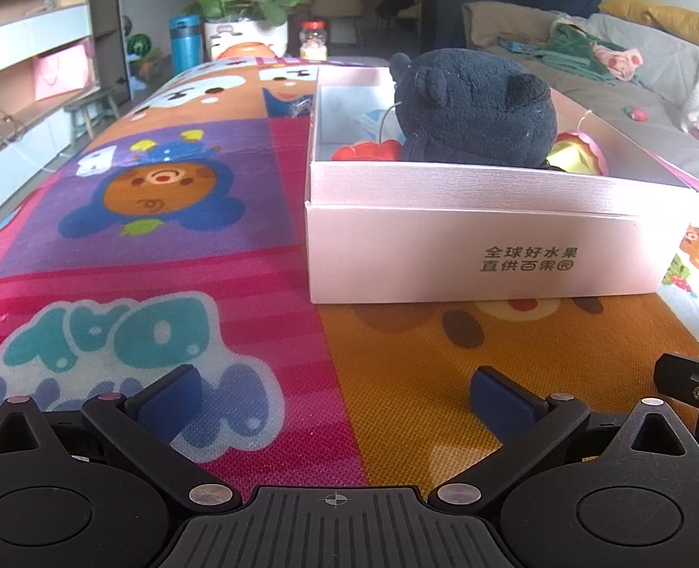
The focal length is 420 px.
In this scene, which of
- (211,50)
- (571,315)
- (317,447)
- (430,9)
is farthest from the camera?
(430,9)

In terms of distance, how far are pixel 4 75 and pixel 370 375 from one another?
2.36 meters

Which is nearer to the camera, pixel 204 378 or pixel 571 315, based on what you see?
pixel 204 378

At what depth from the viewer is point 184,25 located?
66.2 cm

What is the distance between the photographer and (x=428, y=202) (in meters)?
0.16

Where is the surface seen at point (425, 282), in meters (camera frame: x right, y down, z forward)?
(0.034, 0.000, 0.185)

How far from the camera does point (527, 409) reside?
100 mm

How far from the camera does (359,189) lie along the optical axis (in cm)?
15.6

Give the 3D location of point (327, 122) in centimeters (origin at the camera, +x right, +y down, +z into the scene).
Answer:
(-1.6, -12.3, 30.5)

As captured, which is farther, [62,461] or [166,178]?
[166,178]

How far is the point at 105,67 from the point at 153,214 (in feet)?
8.56

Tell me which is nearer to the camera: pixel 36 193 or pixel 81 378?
pixel 81 378

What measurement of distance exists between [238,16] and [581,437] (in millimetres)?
1273

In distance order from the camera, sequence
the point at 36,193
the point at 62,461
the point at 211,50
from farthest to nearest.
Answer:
the point at 211,50, the point at 36,193, the point at 62,461

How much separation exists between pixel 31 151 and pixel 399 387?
6.745 ft

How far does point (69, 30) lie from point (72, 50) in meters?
0.13

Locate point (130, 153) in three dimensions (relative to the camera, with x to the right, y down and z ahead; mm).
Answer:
(-185, -110, 312)

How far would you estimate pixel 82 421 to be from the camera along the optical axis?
8.1 centimetres

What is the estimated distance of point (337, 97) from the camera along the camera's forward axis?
0.30 metres

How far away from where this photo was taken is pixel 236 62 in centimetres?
53.1

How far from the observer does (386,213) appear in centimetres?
16.2

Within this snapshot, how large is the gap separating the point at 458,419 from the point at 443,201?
0.08 meters

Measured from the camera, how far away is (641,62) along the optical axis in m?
1.26
